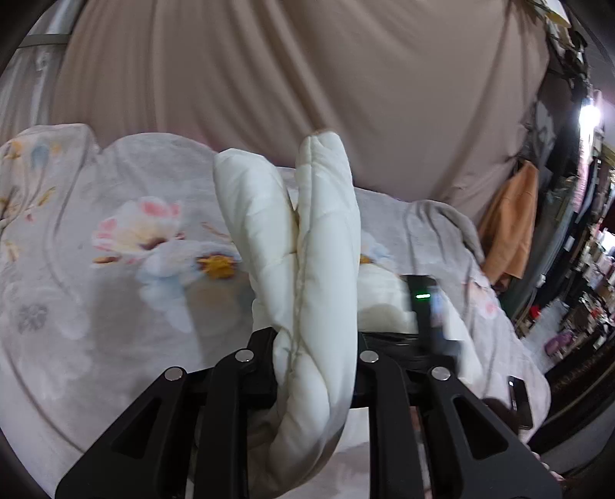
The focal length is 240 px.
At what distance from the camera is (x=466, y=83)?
0.476 m

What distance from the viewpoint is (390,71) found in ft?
1.496

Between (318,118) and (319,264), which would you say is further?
(318,118)

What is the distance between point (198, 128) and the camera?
544 mm

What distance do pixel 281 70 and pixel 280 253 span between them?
564 millimetres

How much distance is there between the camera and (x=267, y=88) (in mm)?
477

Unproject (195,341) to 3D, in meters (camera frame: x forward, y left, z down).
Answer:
(0.260, 0.140, 0.113)

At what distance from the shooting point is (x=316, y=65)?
0.442 m

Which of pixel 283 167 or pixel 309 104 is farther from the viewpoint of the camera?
pixel 283 167

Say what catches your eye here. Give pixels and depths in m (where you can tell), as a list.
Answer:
- green light [423,295]: 0.205 m
- bed [77,299]
- dark phone [519,397]
- beige curtain [307,76]: 0.462 m
- orange cloth [511,230]

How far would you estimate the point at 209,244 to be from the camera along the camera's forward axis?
1.304ft

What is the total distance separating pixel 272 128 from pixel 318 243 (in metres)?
0.591

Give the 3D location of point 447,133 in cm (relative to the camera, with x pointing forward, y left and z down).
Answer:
(61.0, -46.5, -39.1)

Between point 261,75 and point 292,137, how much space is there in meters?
0.200

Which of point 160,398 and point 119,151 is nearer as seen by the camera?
point 160,398

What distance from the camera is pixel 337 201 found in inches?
3.67

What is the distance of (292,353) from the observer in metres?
0.080

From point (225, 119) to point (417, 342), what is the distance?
0.641 m
